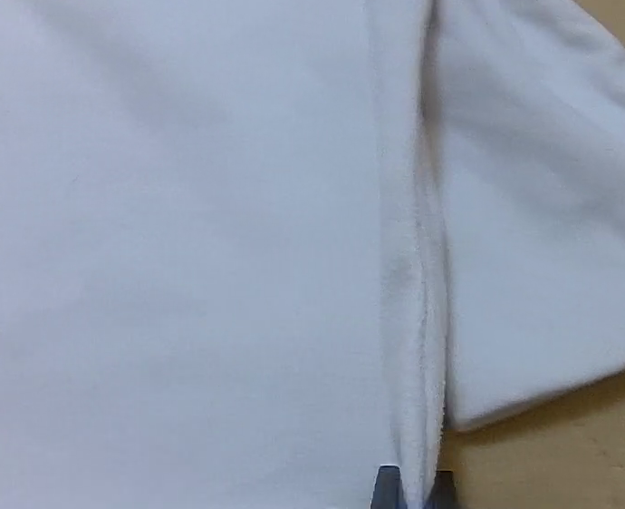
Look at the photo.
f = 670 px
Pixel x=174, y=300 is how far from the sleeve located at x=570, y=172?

0.125 m

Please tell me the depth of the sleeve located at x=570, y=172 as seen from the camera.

0.184 m

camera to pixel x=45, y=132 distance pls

0.278 m

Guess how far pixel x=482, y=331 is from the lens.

0.172 m

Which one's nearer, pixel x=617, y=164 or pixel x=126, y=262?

pixel x=617, y=164

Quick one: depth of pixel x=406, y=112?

0.203 m

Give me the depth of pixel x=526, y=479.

0.155 m

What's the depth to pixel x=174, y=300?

0.210 m

